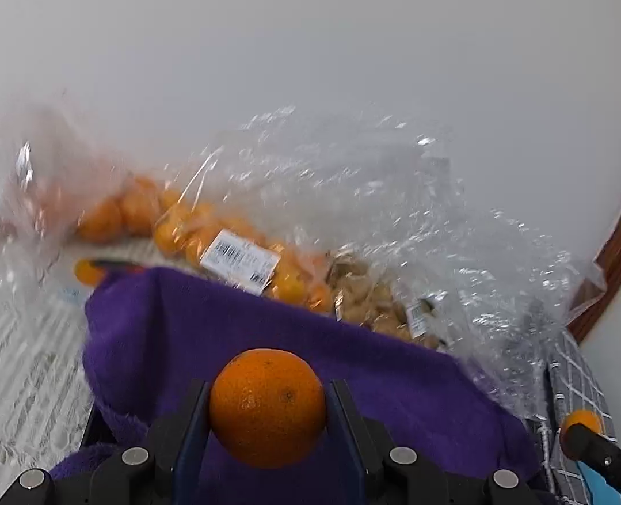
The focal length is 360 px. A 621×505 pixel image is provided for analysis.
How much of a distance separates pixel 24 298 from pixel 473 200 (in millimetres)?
496

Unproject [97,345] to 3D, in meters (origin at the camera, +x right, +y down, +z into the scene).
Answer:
(-0.101, 0.042, 0.142)

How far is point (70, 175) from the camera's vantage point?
0.715 feet

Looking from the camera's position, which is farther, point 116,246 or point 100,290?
point 116,246

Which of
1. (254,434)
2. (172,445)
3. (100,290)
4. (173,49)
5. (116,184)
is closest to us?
(172,445)

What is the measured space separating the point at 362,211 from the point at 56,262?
0.918ft

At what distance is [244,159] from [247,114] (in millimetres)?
67

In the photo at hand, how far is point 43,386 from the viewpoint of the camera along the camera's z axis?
13.7 cm

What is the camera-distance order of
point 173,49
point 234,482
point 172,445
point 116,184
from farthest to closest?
point 173,49
point 116,184
point 234,482
point 172,445

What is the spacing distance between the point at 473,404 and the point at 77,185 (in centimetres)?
37.7

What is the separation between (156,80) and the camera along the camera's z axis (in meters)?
0.31

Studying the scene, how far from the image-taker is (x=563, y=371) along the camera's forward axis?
1.170ft

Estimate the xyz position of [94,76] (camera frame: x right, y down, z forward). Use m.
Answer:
(-0.218, -0.196, 0.290)

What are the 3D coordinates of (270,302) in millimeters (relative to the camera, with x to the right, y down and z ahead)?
(-27, 34, 239)

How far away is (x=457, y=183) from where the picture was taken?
39.3 cm

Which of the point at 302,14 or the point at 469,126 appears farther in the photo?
the point at 469,126

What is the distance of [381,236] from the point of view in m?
0.35

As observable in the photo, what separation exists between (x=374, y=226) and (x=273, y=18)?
23.8cm

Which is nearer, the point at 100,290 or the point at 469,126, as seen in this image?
the point at 100,290

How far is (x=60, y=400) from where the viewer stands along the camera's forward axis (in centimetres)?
13.7

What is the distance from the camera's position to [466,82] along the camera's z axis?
1.190 ft

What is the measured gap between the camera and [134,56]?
292mm

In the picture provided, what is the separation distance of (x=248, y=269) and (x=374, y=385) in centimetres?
13.7
